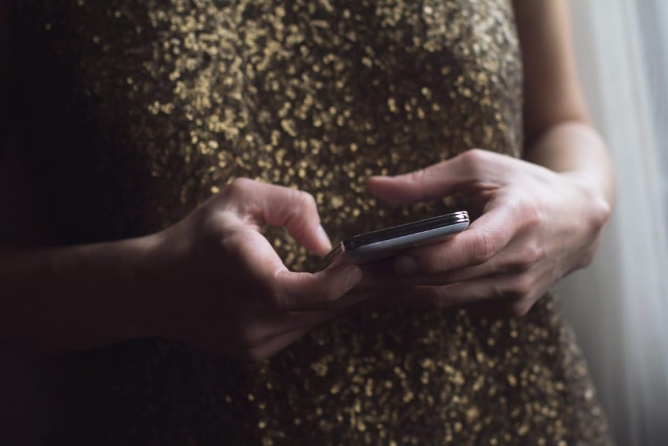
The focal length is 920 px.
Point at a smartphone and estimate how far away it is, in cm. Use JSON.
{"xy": [395, 240], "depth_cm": 67.2}
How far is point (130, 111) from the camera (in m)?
0.899
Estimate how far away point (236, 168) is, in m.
0.923
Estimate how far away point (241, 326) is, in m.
0.822
